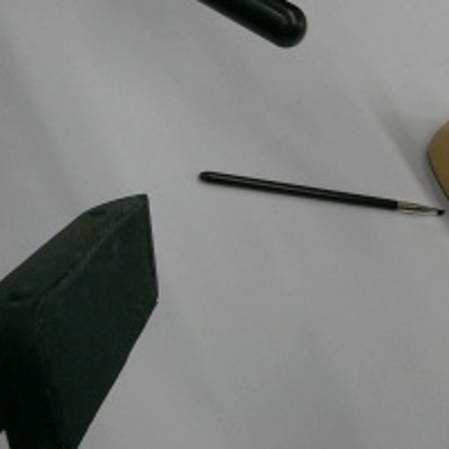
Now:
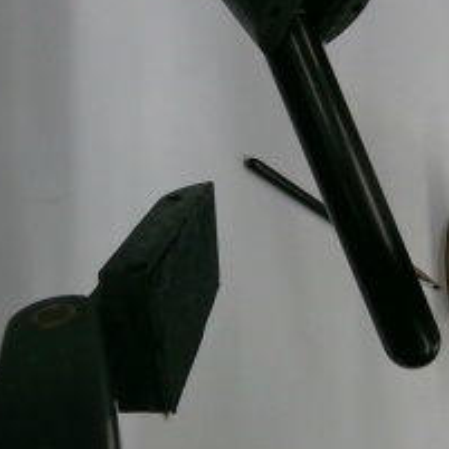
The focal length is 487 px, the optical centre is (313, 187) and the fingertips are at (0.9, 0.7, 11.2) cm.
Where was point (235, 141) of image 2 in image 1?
[181, 160]
